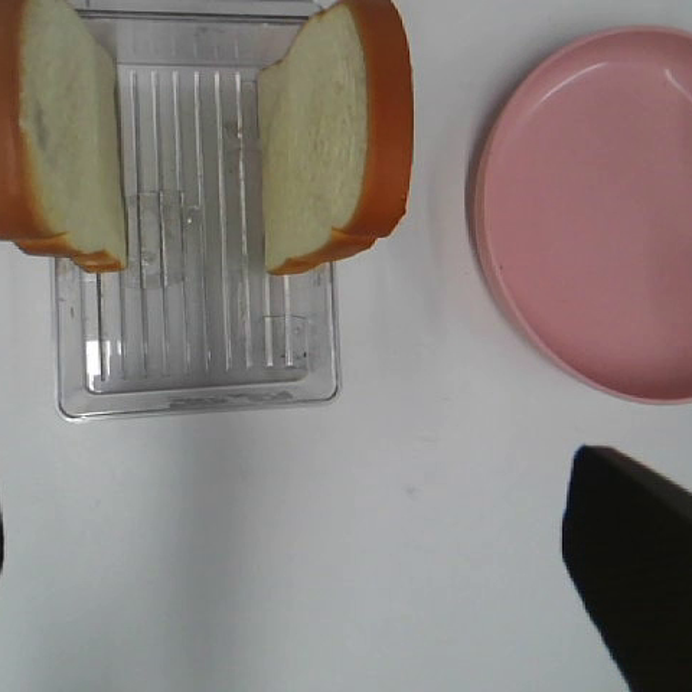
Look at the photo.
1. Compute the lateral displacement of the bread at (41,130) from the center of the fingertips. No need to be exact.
Left by 83 mm.
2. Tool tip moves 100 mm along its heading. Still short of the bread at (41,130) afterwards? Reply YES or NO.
YES.
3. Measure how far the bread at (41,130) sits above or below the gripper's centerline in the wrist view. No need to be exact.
Up by 44 mm.
